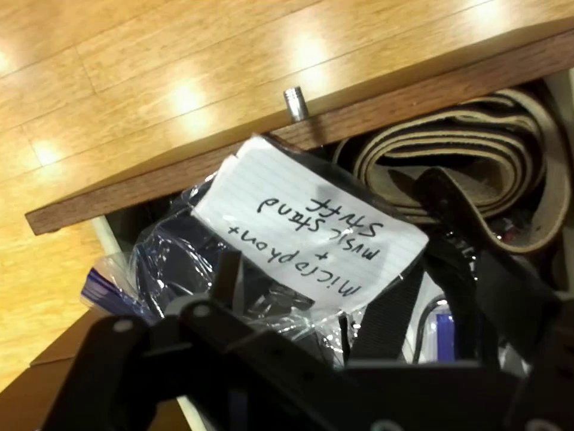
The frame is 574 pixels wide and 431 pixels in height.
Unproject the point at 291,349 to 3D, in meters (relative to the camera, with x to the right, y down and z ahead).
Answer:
(0.001, 0.029, 0.094)

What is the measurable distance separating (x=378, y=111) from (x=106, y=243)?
7.72 inches

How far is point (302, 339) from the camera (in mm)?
330

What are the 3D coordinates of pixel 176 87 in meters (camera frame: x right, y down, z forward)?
(-0.319, -0.367, 1.259)

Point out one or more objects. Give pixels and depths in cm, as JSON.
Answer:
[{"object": "side wall", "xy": [107, 234], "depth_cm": 29.3}, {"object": "paper label", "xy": [305, 227], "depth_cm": 24.1}]

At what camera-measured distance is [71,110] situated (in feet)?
4.363

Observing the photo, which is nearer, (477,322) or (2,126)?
(477,322)

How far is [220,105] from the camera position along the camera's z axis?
49.45 inches

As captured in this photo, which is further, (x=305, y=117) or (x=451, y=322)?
(x=451, y=322)

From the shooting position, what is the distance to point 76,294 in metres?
1.511

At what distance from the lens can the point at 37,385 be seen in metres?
0.568

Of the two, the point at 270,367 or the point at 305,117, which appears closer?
the point at 270,367

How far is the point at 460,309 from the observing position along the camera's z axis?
26.4cm

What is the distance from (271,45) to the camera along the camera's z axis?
1.186 metres

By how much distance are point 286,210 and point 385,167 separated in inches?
3.82

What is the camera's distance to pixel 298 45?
3.858 ft

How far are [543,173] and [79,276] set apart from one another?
4.948ft

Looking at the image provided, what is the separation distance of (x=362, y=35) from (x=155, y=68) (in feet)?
1.916
